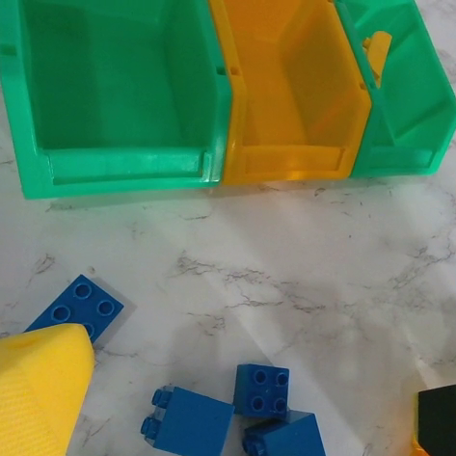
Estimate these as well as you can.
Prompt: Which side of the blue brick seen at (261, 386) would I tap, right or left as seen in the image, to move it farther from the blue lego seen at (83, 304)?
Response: left

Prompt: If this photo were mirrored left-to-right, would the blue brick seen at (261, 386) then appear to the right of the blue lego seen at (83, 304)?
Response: no

